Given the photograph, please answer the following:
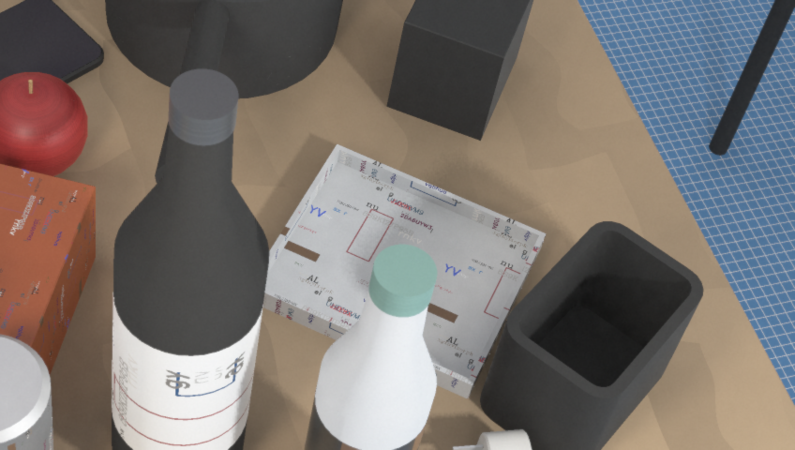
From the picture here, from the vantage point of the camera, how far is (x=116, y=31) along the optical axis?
1.11 m

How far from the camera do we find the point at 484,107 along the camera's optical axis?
109.3 cm

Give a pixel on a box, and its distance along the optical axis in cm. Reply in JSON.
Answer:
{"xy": [457, 60], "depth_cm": 106.9}

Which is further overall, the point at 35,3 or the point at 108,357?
the point at 35,3

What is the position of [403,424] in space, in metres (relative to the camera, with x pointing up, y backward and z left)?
(-0.099, -0.809, -0.003)

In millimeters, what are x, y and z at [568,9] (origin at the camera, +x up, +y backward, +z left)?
(161, -1212, -128)

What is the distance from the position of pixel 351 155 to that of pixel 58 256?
23.1 cm

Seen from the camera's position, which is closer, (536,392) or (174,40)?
(536,392)

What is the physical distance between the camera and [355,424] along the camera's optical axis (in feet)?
2.65

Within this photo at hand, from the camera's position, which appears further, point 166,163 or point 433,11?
point 433,11

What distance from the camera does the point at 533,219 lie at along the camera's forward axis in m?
1.08

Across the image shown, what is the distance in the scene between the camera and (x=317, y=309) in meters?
1.01

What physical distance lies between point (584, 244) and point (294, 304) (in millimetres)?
180

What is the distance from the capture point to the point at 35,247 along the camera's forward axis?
923mm

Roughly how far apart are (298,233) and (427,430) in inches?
6.32

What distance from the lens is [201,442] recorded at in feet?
2.87

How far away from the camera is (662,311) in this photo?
1.00m

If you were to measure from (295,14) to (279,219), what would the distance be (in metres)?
0.14
